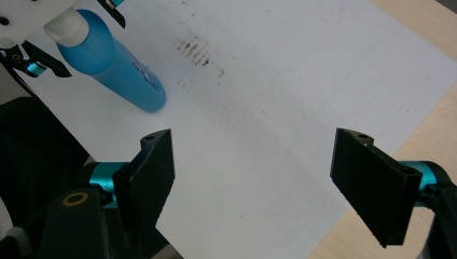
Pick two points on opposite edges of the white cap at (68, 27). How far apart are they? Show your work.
True span ≈ 3.1 cm
Edges: (56, 40), (81, 15)
Span in pixels = √((81 - 56)² + (40 - 15)²) = 35 px
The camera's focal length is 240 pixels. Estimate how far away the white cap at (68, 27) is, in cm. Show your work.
Depth = focal length · true span / span in pixels = 240 · 3.1 / 35 = 21.3 cm
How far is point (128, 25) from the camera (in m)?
0.417
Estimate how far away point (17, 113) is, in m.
0.452
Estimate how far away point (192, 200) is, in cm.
35.3
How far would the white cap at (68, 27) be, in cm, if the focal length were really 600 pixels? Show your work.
Depth = focal length · true span / span in pixels = 600 · 3.1 / 35 = 53.1 cm
